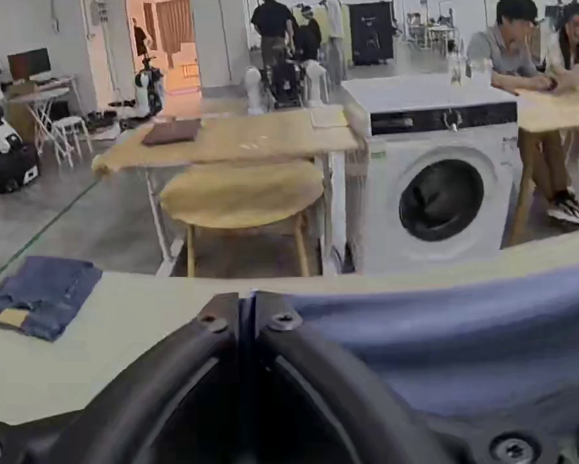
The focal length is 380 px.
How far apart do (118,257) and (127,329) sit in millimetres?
1384

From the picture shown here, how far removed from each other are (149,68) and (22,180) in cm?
160.3

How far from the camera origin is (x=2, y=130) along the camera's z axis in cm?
266.7

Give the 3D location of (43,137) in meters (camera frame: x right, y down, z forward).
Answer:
(-2.886, -0.972, 3.705)

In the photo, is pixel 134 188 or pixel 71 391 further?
pixel 134 188

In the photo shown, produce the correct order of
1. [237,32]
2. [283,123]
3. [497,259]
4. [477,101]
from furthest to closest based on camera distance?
1. [237,32]
2. [283,123]
3. [477,101]
4. [497,259]

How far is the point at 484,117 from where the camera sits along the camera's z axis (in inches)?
46.13

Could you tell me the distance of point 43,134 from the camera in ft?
12.10

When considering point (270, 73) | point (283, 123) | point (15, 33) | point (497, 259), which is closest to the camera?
point (497, 259)

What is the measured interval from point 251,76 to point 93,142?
2.64 metres

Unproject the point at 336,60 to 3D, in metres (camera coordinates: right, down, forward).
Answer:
(0.819, -2.715, 5.646)

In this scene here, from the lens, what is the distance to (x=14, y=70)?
3612 millimetres

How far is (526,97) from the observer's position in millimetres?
1539

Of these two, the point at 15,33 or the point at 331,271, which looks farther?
the point at 15,33

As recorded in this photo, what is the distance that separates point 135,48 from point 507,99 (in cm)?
584.8

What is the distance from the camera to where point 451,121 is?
117.1cm

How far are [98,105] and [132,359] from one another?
5.50 meters

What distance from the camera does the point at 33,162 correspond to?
291.2 cm

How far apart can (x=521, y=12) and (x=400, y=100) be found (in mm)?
1157

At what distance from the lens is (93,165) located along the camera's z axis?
1252 millimetres

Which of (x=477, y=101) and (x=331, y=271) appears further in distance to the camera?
(x=331, y=271)

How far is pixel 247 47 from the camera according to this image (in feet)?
17.73

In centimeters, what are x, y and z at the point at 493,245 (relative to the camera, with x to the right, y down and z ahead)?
(84.1, 10.0, 145.2)
